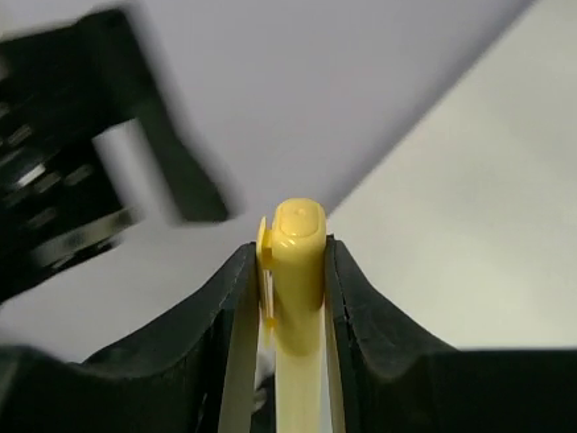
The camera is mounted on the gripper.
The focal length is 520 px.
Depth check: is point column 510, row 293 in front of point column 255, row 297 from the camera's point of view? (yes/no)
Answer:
no
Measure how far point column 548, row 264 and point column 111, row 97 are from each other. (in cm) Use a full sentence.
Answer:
Point column 548, row 264 and point column 111, row 97 are 35.9 centimeters apart.
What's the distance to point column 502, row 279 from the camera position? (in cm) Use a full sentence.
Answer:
Along the camera's viewing axis, point column 502, row 279 is 44.4 centimeters out.
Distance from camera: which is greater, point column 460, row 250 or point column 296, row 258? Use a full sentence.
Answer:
Between point column 296, row 258 and point column 460, row 250, the one that lies farther from the camera is point column 460, row 250.
